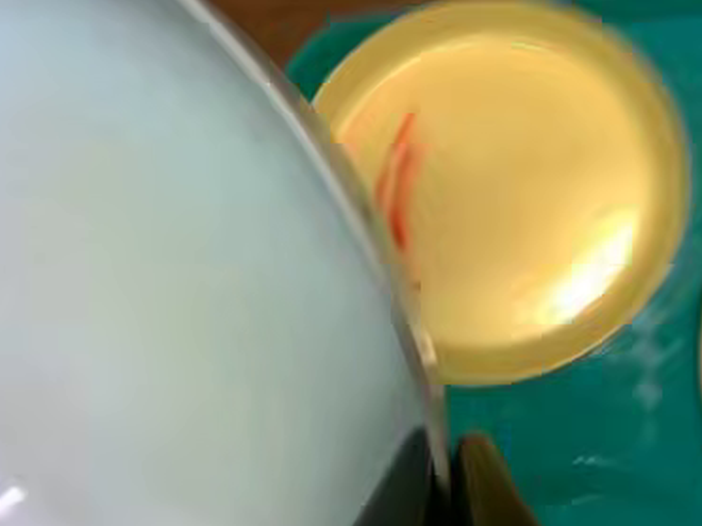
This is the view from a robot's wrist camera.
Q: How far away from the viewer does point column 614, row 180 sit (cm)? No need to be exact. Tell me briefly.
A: Looking through the camera, point column 614, row 180 is about 27 centimetres away.
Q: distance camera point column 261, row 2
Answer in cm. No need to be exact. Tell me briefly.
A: Point column 261, row 2 is at a depth of 35 centimetres.
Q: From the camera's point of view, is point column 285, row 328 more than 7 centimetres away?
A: yes
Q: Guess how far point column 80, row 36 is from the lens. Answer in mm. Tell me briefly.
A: From the lens, point column 80, row 36 is about 119 millimetres away.
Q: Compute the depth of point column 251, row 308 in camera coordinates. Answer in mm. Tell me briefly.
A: Relative to the camera, point column 251, row 308 sits at a depth of 122 millimetres.
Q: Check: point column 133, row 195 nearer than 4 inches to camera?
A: no
